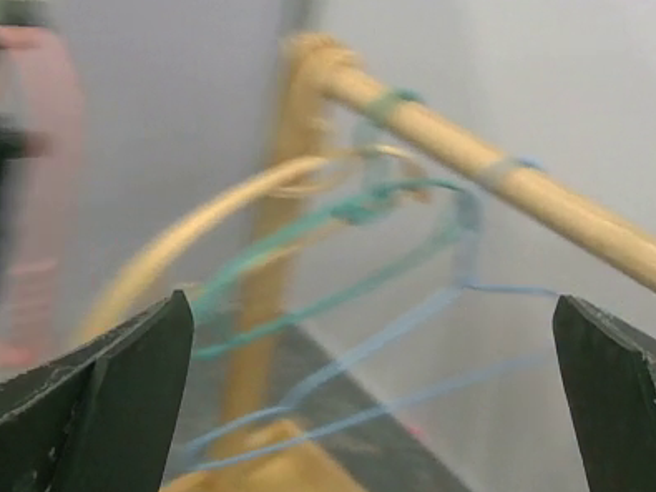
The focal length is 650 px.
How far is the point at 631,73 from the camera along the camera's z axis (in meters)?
0.611

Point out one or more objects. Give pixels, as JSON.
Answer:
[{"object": "blue hanger", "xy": [425, 391]}, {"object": "teal hanger", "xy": [351, 240]}]

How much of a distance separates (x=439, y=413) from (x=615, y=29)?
561mm

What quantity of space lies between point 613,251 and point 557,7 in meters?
0.387

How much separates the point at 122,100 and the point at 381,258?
40.8cm

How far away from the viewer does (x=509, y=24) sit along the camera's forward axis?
68.7 cm

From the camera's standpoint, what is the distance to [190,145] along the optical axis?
0.991 metres

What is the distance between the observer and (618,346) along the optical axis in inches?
4.27

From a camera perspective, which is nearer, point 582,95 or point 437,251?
point 582,95

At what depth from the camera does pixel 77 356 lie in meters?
0.111

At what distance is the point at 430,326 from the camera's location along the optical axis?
889 mm

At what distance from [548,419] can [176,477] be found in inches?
17.77

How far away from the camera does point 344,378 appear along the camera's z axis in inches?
40.68

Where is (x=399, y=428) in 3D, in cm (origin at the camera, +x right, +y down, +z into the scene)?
(10.8, 27.0, 97.0)

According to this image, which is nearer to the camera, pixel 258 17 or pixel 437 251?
pixel 437 251

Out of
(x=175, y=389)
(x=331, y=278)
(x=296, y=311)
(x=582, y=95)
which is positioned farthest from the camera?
(x=296, y=311)

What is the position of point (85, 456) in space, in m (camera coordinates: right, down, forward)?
(-0.036, 0.031, 0.100)

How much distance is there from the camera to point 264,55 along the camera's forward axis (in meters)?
0.997
